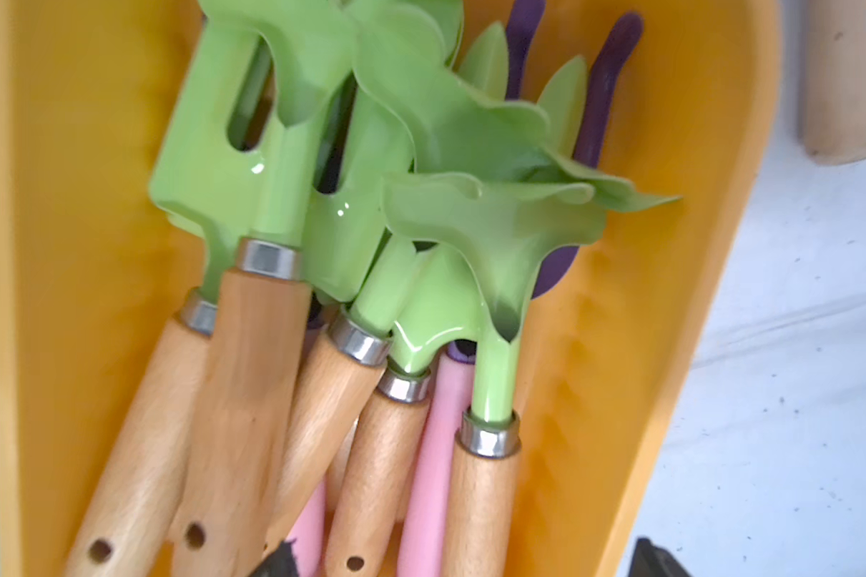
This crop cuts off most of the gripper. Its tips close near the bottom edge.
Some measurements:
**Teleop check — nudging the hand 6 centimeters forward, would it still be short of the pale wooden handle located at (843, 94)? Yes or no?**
Yes.

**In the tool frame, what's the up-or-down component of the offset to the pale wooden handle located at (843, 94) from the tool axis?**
Up 7.5 centimeters.

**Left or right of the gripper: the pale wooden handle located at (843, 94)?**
Right.

